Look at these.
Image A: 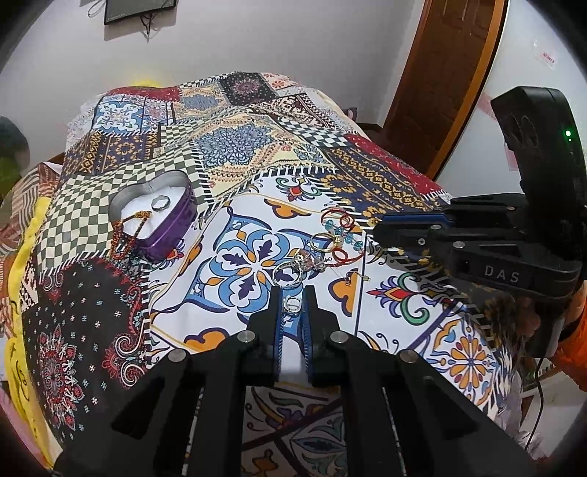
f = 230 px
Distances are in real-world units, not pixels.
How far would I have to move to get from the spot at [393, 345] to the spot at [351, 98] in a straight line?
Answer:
Around 205.0 centimetres.
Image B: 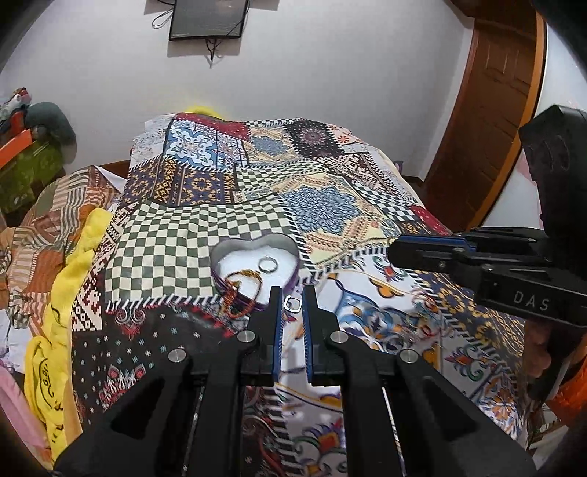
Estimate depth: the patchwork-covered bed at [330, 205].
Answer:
Around 37.4 centimetres.
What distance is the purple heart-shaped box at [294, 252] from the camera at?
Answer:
Around 26.0 centimetres.
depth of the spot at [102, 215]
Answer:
Around 34.5 centimetres.
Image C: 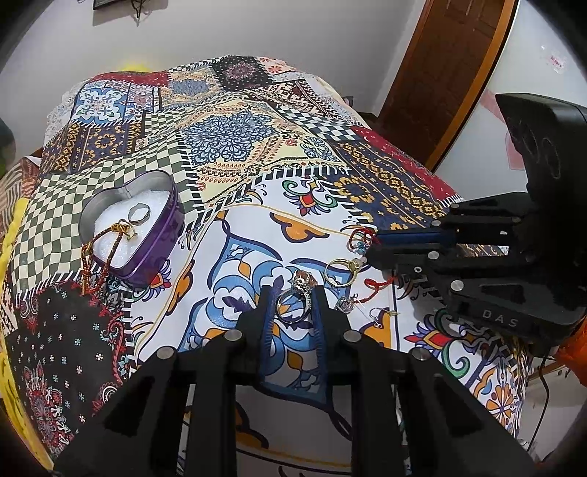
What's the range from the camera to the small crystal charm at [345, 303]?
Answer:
Around 12.5 centimetres.
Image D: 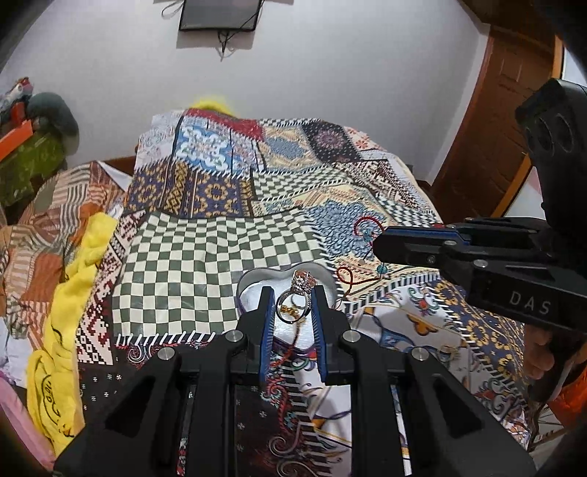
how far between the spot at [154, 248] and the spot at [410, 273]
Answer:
Around 32.3 centimetres.
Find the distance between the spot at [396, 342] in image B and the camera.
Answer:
Around 17.6 centimetres.
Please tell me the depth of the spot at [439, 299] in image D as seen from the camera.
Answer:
Around 23.5 centimetres.
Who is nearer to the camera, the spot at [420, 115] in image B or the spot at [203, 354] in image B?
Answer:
The spot at [203, 354] in image B.
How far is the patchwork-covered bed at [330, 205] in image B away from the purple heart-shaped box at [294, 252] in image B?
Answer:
Around 14.8 centimetres.
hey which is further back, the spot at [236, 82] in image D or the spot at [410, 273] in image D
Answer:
The spot at [236, 82] in image D.
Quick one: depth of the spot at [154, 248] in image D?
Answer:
Around 23.8 centimetres.
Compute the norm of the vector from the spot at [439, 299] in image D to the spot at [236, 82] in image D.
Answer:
Around 132.7 centimetres.
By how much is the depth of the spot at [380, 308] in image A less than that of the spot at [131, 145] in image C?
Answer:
14.4 centimetres.
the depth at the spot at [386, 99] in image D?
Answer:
Around 130.3 centimetres.
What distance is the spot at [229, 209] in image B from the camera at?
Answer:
Around 36.9 centimetres.
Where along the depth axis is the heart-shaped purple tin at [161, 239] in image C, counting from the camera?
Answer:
Around 14.9 centimetres.
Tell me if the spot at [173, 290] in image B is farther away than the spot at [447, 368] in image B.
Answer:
Yes.
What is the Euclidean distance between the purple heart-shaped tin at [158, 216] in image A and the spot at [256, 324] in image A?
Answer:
Around 16.4 centimetres.
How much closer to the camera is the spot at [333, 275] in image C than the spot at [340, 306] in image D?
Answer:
10.6 centimetres.
